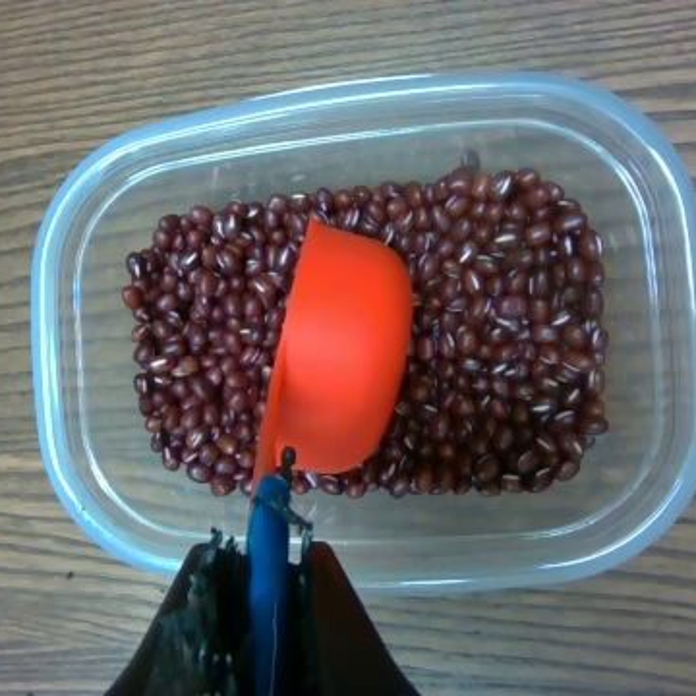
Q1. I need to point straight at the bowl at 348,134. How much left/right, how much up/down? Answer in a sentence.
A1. Depth aside, aligning with the bowl at 348,134 needs a move of 1.6 centimeters to the right and 5.4 centimeters up.

